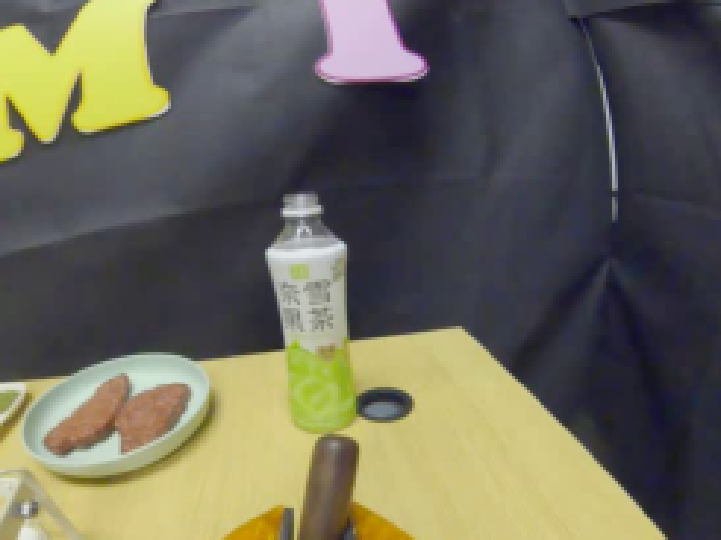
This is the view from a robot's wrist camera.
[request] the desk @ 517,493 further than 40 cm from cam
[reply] No
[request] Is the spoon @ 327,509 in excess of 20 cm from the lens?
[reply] No
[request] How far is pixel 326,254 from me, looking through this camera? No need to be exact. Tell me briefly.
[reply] It's 29 cm away.
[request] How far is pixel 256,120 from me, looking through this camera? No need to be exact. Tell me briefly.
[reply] I'd say 54 cm.
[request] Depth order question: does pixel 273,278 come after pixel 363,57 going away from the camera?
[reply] No
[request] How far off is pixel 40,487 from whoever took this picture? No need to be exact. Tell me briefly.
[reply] Approximately 16 cm.
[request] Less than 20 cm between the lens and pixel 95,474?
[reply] No
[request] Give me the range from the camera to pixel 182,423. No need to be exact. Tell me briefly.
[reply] Around 33 cm.
